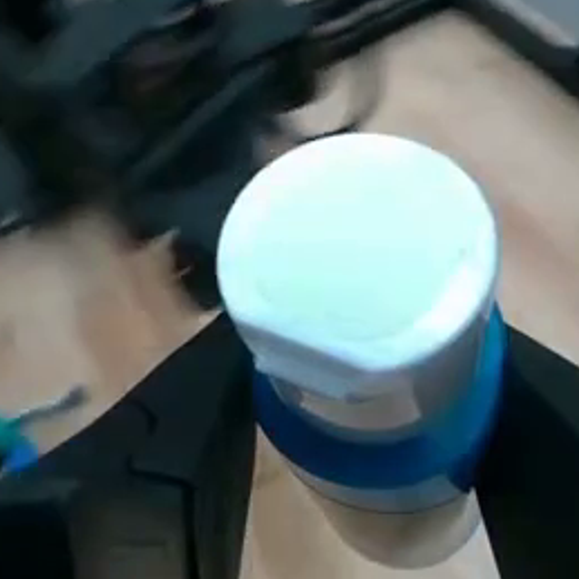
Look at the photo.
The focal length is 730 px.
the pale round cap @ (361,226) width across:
2.7 centimetres
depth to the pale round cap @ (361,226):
7.1 centimetres
